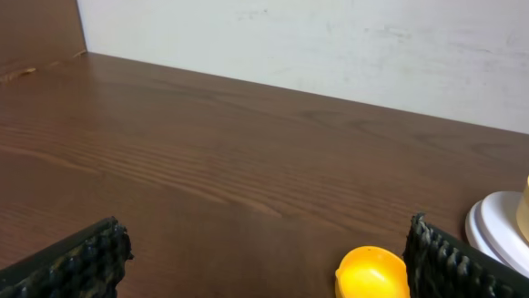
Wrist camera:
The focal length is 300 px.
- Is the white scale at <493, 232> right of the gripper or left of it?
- Right
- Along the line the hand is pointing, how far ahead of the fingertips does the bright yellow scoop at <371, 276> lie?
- Around 0.107 m
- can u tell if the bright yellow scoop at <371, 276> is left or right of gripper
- Right
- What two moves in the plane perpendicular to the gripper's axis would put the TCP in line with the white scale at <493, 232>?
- Right: 0.217 m / down: 0.139 m
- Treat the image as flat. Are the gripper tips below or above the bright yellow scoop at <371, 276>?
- Above
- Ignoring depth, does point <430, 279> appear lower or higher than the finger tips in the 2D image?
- Lower
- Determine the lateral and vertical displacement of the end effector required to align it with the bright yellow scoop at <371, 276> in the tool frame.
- Right: 0.091 m / down: 0.155 m
